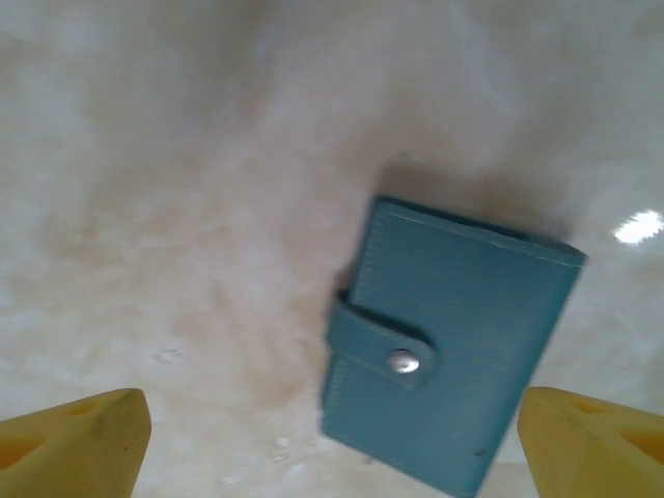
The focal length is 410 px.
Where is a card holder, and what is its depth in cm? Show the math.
Location: (446, 374)
Endpoints: (340, 291), (529, 379)
Size in the image = sqrt((529 - 340)^2 + (379 - 291)^2) = 208 px
True size: about 7.6 cm
Depth = focal length * true size / size in the image = 410 * 7.6 / 208 = 15.0 cm
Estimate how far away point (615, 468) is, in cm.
6.3
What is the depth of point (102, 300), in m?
0.204
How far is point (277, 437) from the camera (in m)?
0.204
